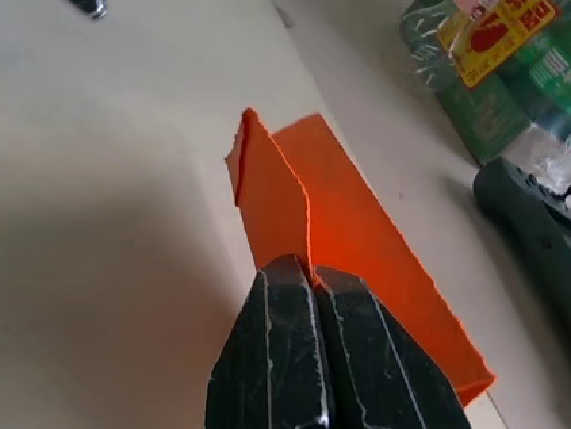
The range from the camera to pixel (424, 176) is 36.5 cm.
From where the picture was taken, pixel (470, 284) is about 30.8 cm away.
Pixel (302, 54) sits 36.7 cm from the camera.
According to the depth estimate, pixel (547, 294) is 36.4 cm from the camera.
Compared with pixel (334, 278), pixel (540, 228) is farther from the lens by 25.4 cm.
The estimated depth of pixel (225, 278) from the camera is 19.6 cm.
